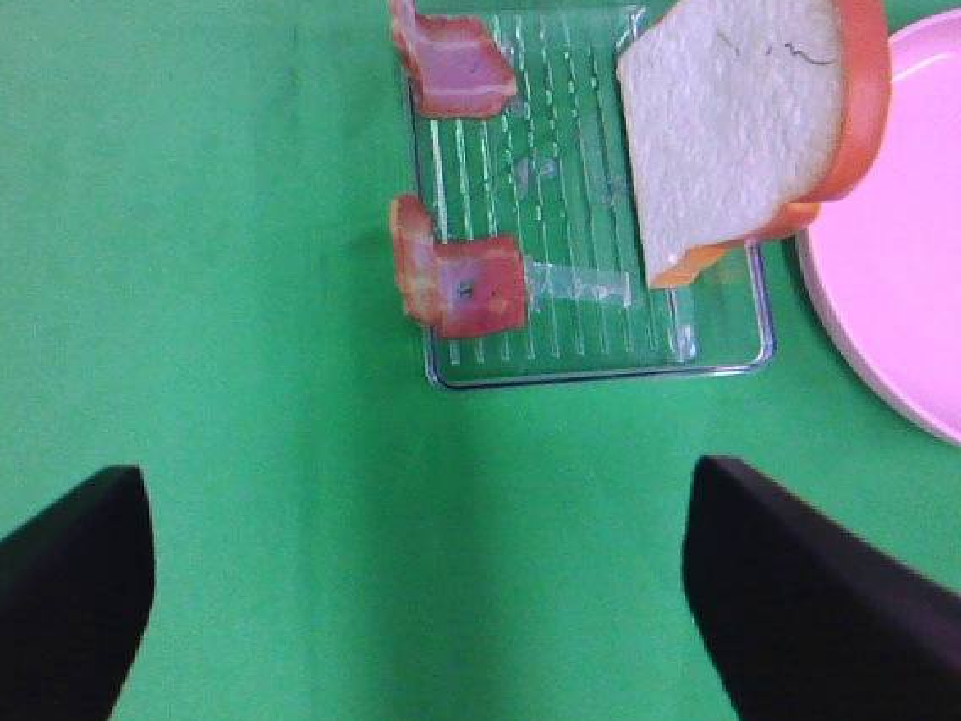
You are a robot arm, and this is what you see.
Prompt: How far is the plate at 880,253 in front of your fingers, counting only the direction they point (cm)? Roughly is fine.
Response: 25

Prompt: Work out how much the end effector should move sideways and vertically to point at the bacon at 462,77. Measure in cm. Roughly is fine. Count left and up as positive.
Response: -2, 3

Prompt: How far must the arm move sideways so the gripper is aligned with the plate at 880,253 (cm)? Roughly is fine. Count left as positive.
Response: -21

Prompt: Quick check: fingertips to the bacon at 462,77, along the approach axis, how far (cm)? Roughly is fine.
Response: 29

